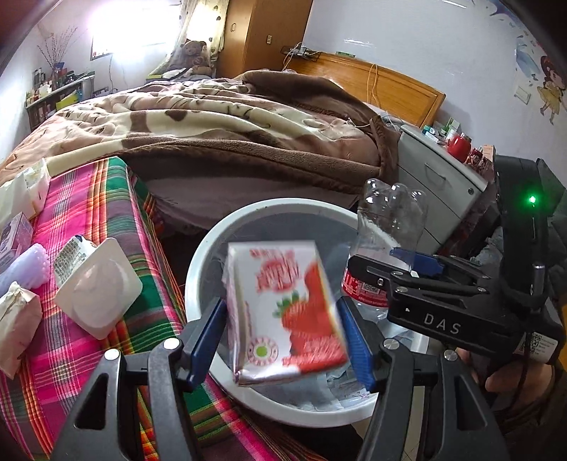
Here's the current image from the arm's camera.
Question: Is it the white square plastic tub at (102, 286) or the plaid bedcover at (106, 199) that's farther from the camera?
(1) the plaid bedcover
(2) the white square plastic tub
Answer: 1

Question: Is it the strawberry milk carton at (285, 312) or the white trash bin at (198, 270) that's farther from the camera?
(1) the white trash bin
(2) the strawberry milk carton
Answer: 1

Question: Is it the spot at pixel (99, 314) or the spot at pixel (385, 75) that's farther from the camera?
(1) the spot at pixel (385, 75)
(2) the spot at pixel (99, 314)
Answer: 1

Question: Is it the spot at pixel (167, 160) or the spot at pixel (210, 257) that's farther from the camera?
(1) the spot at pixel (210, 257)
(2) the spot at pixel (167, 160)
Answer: 2

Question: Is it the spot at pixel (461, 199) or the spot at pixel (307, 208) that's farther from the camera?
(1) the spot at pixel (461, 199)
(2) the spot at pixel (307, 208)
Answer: 1

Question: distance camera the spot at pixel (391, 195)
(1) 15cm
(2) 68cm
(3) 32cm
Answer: 1

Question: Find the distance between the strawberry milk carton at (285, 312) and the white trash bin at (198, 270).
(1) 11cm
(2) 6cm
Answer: 1

